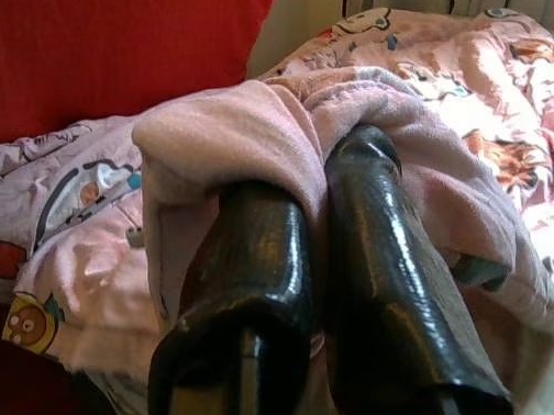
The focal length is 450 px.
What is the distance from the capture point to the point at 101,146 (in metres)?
0.68

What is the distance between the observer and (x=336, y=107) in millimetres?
89

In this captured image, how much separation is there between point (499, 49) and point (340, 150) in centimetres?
119.4

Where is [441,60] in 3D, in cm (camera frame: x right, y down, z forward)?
(41.0, -36.6, 107.8)

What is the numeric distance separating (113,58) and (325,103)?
0.68 meters

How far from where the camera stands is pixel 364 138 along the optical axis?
89 millimetres

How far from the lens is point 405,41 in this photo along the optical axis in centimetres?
117.8

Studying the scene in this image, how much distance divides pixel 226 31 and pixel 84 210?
436 millimetres

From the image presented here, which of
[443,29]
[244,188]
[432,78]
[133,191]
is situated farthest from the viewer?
[443,29]

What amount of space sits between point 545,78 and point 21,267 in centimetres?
103.7

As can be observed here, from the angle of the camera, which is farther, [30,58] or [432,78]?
[432,78]

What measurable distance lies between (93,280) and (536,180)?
649 mm

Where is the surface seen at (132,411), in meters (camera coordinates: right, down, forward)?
(-0.189, 0.268, 0.589)

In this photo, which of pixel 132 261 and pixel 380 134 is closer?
pixel 380 134

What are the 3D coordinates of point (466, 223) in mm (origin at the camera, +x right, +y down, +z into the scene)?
(46, 4, 106)

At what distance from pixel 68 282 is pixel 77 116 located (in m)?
0.31

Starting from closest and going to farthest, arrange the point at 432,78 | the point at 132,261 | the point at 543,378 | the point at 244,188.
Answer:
the point at 244,188
the point at 543,378
the point at 132,261
the point at 432,78

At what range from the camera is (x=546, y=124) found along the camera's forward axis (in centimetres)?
79.9

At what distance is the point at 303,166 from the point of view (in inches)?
2.72

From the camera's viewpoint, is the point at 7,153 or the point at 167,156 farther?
the point at 7,153

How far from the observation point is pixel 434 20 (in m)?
1.27

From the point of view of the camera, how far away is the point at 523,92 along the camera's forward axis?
35.70 inches

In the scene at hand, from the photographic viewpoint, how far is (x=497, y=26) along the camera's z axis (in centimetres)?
118.5
